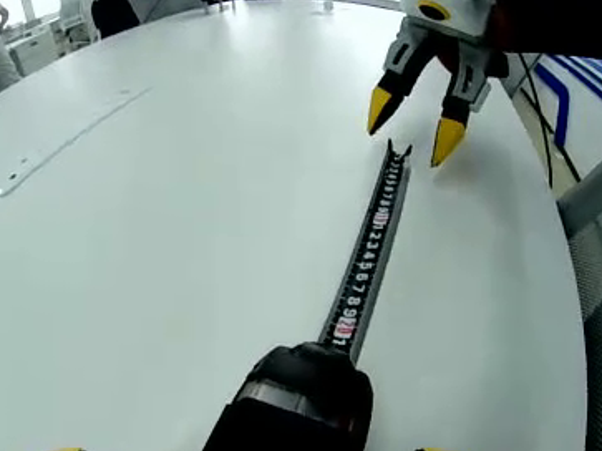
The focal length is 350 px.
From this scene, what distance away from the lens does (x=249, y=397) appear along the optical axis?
87 millimetres

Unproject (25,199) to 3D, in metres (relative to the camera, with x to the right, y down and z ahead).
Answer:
(-0.295, -0.045, 0.296)

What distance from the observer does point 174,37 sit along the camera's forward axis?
854 millimetres

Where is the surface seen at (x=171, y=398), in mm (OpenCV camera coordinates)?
(-71, 94, 165)

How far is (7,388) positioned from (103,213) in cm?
17.2

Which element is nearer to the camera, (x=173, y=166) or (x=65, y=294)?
(x=65, y=294)

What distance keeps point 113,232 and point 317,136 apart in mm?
235

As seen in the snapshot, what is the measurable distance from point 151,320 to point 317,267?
4.61 inches

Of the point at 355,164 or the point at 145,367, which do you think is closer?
the point at 145,367

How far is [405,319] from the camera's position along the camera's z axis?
21.5 centimetres

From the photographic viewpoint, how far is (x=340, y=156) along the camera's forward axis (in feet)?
1.159

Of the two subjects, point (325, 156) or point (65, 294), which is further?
point (325, 156)

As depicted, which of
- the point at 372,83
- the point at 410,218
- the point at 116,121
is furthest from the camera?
the point at 372,83

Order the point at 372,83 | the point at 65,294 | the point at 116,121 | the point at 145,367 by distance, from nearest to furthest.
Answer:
the point at 145,367
the point at 65,294
the point at 116,121
the point at 372,83

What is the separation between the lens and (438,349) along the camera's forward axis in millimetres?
200

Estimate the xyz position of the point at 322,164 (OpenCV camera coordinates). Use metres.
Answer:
(0.021, -0.059, 0.338)

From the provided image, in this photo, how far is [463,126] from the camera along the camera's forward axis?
0.289 metres

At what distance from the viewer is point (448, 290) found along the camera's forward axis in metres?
0.235

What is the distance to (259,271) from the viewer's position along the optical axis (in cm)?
23.6

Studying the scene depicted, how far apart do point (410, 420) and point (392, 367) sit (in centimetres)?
3.4

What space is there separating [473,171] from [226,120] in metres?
0.293

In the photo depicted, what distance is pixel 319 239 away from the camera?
0.859 feet

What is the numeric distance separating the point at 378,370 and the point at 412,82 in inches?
10.58
